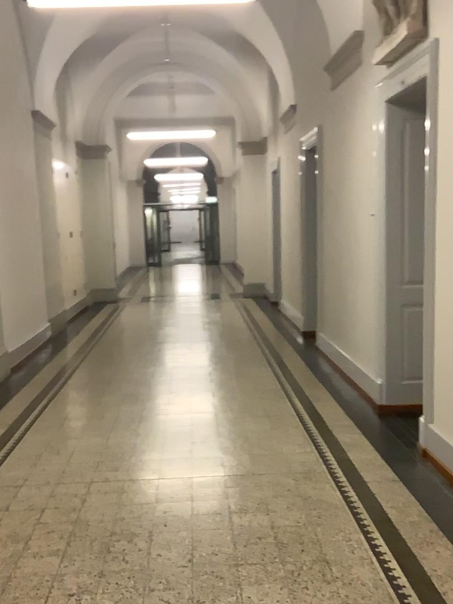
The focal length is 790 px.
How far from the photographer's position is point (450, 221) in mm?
4383

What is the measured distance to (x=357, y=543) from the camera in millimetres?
3633

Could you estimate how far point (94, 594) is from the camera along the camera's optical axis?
10.5 feet

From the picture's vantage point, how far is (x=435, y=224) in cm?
446

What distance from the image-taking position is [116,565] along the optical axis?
3.47 m

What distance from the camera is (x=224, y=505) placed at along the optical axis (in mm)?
4141

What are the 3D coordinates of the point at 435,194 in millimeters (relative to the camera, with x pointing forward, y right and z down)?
(4432, 1163, -594)

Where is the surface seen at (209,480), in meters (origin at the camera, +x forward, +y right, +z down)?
(4.55, -0.10, 1.03)

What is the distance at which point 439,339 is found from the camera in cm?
461

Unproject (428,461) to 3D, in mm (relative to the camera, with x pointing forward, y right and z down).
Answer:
(4743, 1218, 966)

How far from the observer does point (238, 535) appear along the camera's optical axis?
3.76 meters

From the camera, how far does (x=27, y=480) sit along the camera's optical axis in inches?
181
